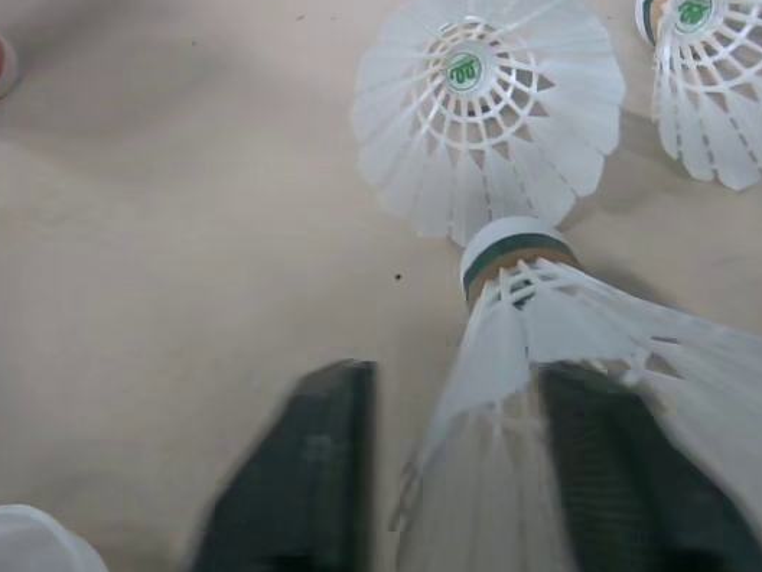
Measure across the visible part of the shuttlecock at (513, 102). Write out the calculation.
True size ~ 6.9 cm
Edges: (353, 129), (624, 85)
Size in pixels = sqrt((624 - 353)**2 + (129 - 85)**2) = 275 px
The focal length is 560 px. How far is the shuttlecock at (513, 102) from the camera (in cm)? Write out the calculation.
Distance from the camera = focal length * true size / size in pixels = 560 * 6.9 / 275 = 14.1 cm
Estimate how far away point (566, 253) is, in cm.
12.3
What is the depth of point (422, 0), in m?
0.14
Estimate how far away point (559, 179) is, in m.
0.15
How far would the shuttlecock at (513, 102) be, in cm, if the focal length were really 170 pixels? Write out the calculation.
Distance from the camera = focal length * true size / size in pixels = 170 * 6.9 / 275 = 4.3 cm
